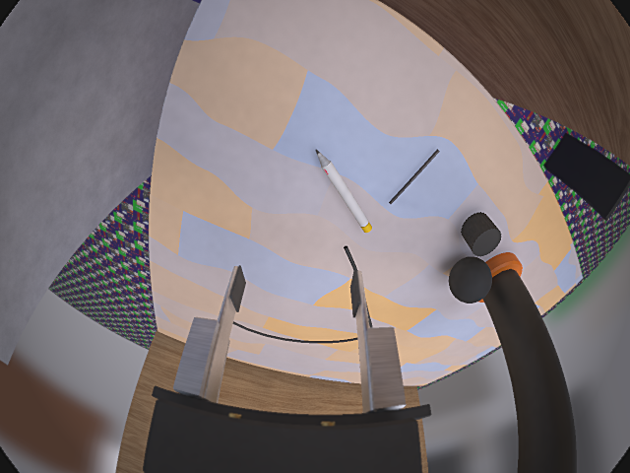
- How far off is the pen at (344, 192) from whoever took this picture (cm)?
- I'd say 19.4 cm.
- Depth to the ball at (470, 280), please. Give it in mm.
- 216 mm.
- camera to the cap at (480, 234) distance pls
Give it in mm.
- Estimated at 193 mm.
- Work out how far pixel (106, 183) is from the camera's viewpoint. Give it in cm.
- Maybe 47.2 cm.
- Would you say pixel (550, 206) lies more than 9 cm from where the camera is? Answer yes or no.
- Yes
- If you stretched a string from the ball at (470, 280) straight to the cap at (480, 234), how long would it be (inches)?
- Around 2.2 in, point to point.
